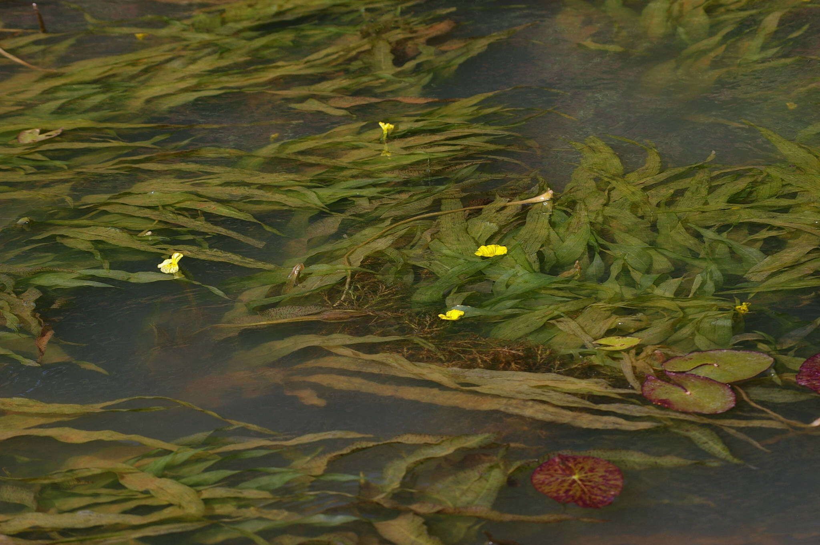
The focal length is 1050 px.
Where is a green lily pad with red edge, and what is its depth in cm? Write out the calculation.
Location: (721, 364)
Edge pixels: (663, 365), (773, 362)
Size in the image = √((773 - 663)² + (365 - 362)²) = 110 px
Actual size ≈ 10.1 cm
Depth = focal length · actual size / size in the image = 1050 · 10.1 / 110 = 96.4 cm
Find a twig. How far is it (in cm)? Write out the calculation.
Location: (427, 215)
Edge pixels: (345, 263), (550, 189)
Size in the image = √((550 - 345)² + (263 - 189)²) = 218 px
Actual size ≈ 25.1 cm
Depth = focal length · actual size / size in the image = 1050 · 25.1 / 218 = 120.9 cm
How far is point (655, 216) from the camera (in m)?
1.19
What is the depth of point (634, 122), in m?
1.41
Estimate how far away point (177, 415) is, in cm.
97.6
